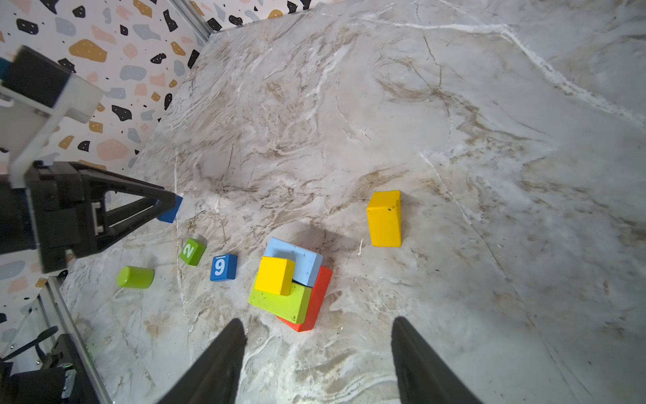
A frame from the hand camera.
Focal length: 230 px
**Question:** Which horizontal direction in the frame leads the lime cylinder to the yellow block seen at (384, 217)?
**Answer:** right

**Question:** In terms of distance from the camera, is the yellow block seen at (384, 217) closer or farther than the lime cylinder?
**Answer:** closer

